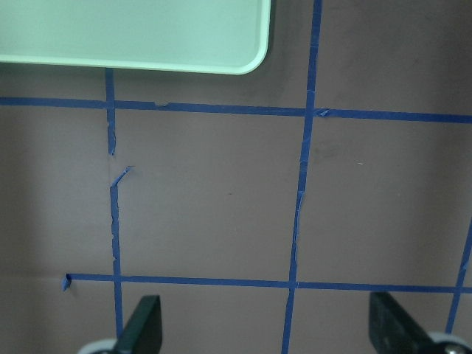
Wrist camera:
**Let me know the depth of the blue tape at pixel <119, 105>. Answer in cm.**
41.9

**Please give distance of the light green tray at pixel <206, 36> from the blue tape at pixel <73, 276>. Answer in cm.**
36.9

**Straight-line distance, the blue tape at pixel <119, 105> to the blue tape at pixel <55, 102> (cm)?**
7.7

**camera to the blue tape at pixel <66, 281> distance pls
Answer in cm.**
48.0

